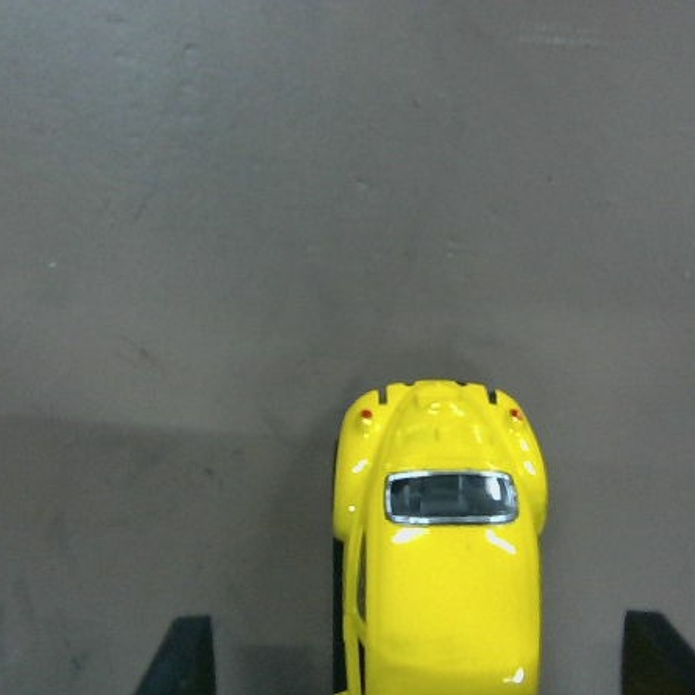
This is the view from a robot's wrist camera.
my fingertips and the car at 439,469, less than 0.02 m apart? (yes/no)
no
